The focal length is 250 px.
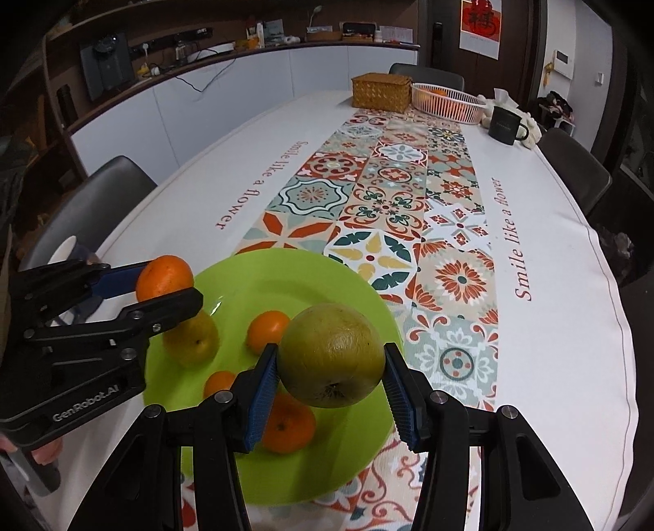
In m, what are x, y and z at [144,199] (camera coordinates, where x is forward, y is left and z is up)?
(0.373, 0.363, 0.160)

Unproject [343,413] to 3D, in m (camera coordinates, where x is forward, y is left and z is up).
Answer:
(0.158, -0.009, -0.092)

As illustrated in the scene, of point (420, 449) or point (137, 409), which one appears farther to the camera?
point (137, 409)

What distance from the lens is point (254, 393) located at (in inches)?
3.17

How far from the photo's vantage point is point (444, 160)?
392 millimetres

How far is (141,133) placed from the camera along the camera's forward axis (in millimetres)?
632

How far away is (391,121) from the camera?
52.5cm

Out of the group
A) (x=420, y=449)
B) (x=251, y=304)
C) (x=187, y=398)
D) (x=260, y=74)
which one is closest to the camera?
(x=420, y=449)

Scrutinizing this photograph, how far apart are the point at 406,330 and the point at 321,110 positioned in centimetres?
66.1

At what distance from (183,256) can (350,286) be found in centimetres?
21.1

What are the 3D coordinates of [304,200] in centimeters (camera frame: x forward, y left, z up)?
(32.1, 3.4, 10.7)

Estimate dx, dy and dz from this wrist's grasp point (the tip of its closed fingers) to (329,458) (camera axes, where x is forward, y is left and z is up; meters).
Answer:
(0.006, 0.002, -0.079)

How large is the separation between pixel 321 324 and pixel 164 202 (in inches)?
16.32

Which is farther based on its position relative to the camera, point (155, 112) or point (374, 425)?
point (155, 112)

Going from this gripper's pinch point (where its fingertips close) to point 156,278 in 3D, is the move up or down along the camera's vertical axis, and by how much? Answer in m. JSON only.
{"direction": "up", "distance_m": 0.038}

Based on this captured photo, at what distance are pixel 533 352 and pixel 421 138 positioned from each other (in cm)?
46.7

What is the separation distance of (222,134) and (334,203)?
1.126 meters

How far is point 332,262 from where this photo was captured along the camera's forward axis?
0.743ft

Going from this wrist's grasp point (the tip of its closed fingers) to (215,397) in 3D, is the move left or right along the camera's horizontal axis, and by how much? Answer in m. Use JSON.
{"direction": "left", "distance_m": 0.041}

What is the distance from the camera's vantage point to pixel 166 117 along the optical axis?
27.73 inches

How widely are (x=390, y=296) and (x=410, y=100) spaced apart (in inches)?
28.68

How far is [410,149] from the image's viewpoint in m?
0.414

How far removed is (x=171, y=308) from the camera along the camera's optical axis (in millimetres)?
116

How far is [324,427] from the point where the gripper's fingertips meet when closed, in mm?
69

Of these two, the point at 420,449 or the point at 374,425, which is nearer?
the point at 420,449

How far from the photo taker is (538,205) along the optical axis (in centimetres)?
32.2

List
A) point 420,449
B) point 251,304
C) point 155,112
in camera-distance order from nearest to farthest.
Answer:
point 420,449
point 251,304
point 155,112
